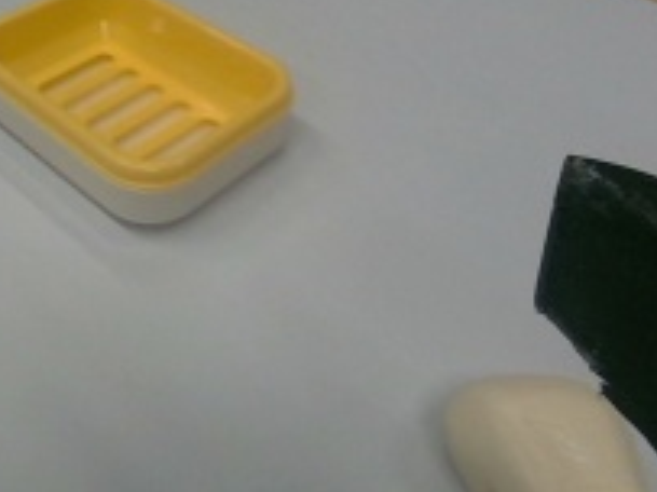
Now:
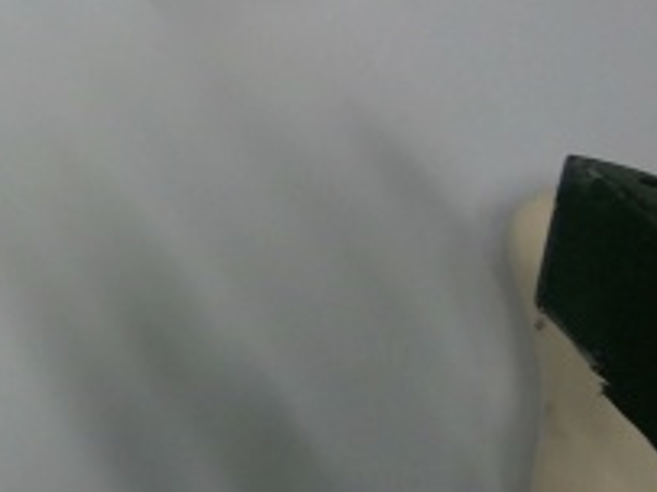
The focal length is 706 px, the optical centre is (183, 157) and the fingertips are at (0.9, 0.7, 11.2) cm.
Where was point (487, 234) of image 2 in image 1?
[421, 429]
